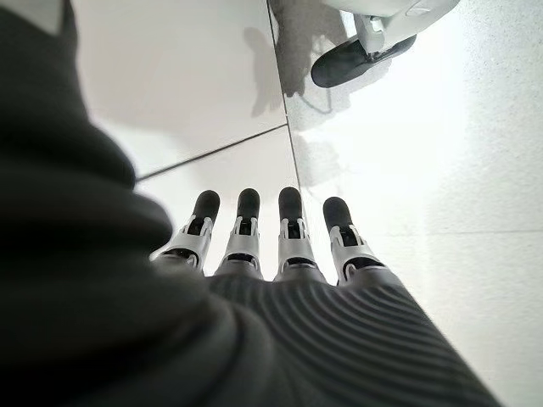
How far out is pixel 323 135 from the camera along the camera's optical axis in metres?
0.601

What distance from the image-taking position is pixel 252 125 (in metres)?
0.391

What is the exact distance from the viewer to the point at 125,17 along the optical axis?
7.91 inches

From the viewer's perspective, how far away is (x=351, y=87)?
1.786 feet

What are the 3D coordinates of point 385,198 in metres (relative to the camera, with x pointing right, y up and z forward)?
(0.316, 0.017, 0.590)

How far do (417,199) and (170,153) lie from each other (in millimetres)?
552

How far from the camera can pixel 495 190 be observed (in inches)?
19.40

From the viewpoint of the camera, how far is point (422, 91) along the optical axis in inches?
19.52

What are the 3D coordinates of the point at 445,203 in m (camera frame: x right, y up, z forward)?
(0.419, 0.006, 0.539)

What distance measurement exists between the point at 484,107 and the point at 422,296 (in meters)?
0.434

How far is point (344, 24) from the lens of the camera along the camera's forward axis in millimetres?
505

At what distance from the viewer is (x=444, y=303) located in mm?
599

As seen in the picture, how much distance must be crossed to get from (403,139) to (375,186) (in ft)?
0.381

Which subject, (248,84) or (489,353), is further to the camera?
(489,353)

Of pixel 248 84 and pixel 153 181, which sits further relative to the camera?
pixel 248 84

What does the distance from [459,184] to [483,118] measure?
0.131 m

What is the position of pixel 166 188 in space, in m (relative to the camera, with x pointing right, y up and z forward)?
(-0.078, 0.016, 0.234)

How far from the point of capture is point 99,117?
0.181 m

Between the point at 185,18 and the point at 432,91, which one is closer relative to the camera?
the point at 185,18

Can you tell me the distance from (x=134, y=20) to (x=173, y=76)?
2.05 inches

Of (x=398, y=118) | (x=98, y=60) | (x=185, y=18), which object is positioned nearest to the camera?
(x=98, y=60)

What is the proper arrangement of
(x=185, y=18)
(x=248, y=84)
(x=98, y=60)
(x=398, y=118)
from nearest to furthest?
(x=98, y=60) → (x=185, y=18) → (x=248, y=84) → (x=398, y=118)

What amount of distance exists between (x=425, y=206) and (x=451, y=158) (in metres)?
0.110
